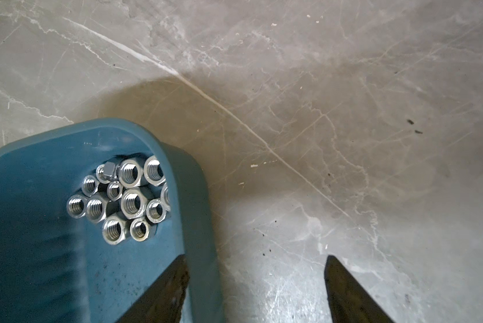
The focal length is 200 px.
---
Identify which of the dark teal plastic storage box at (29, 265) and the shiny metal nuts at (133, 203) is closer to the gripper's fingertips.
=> the shiny metal nuts
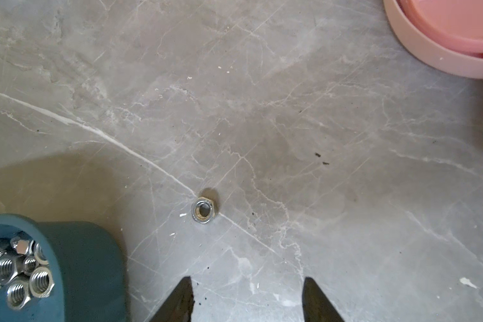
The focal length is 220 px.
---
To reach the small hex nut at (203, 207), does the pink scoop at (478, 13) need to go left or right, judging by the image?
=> left
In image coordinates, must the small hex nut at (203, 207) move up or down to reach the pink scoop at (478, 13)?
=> up
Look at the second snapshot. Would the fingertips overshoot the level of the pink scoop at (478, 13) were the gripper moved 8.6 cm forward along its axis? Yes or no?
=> no
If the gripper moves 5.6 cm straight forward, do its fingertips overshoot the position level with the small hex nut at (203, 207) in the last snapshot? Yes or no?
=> no
